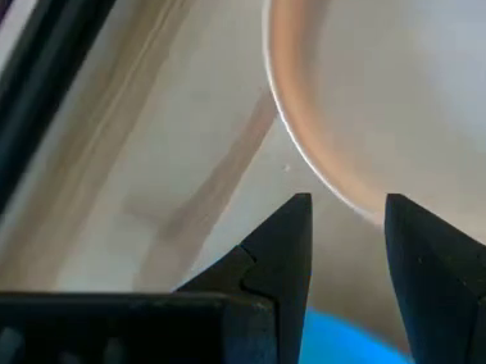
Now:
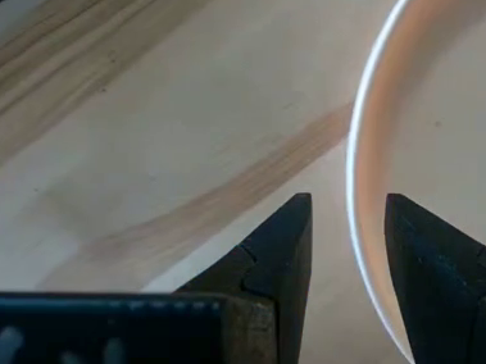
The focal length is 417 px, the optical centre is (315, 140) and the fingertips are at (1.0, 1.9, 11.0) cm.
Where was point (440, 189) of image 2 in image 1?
[368, 121]
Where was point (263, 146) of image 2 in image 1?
[233, 131]
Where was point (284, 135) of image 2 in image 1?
[245, 115]
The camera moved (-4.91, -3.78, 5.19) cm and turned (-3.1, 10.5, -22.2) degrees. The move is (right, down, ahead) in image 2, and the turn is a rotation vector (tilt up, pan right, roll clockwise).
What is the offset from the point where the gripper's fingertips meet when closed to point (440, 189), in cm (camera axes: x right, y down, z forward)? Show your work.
Same point in image 1: (368, 121)
Lens distortion: small
Without the rotation = (368, 121) rotated by (3.1, -10.5, 22.2) degrees = (301, 106)
Parallax in x = 301 - 440 = -139 px
Pixels from centre = 301 - 315 = -14 px
Depth = (focal length · move right - pixels from centre · move ahead) / parallax = (417 · (-4.91) - (-14) · 5.19) / (-139) = (-2047.47 - (-72.66)) / (-139) = -1974.81 / (-139) = 14.2 cm
Right of the camera = (x - centre x) · depth / focal length = (440 - 315) · 14.2 / 417 = 4.3 cm
Down from the camera = (y - centre y) · depth / focal length = (189 - 140) · 14.2 / 417 = 1.7 cm
Offset = (right, down, depth) - fingertips = (4.3, 1.7, 14.2) - (1.0, 1.9, 11.0) = (3.3, -0.2, 3.2) cm
If I closed now, would that point be between the fingertips? no
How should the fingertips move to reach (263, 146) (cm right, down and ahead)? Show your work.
Same point in image 1: (233, 131)
Lens distortion: small
Without the rotation = (233, 131) rotated by (3.1, -10.5, 22.2) degrees = (166, 60)
Parallax in x = 166 - 263 = -97 px
Pixels from centre = 166 - 315 = -149 px
Depth = (focal length · move right - pixels from centre · move ahead) / parallax = (417 · (-4.91) - (-149) · 5.19) / (-97) = (-2047.47 - (-773.31)) / (-97) = -1274.16 / (-97) = 13.1 cm
Right of the camera = (x - centre x) · depth / focal length = (263 - 315) · 13.1 / 417 = -1.6 cm
Down from the camera = (y - centre y) · depth / focal length = (146 - 140) · 13.1 / 417 = 0.2 cm
Offset = (right, down, depth) - fingertips = (-1.6, 0.2, 13.1) - (1.0, 1.9, 11.0) = (-2.6, -1.7, 2.1) cm
If I closed now, would that point be between the fingertips? no
